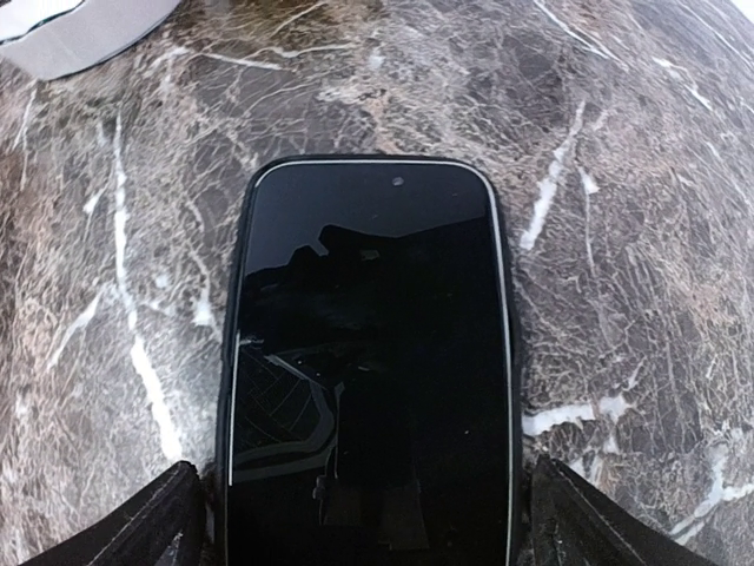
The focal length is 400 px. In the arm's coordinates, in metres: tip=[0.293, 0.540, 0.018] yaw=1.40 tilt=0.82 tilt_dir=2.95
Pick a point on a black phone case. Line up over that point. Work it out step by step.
Black phone case: at (233, 285)
Going straight down, the gripper lands at: (367, 488)
Error right in the picture ≈ -0.038 m
Error up in the picture ≈ 0.055 m
Picture right, in the arm's axes = (cos(yaw), sin(yaw)) = (cos(1.40), sin(1.40)) = (0.170, 0.985)
Picture up, in the arm's axes = (-sin(yaw), cos(yaw)) = (-0.985, 0.170)
Move = error right × picture right + error up × picture up = -0.038 × (0.170, 0.985) + 0.055 × (-0.985, 0.170) = (-0.061, -0.028) m
Target = tip + move = (0.293, 0.540) + (-0.061, -0.028) = (0.232, 0.512) m
Distance to move = √((-0.061)² + (-0.028)²) = 0.067 m
Lined up already (within 0.02 m)? 0.067 ≥ 0.02, so no
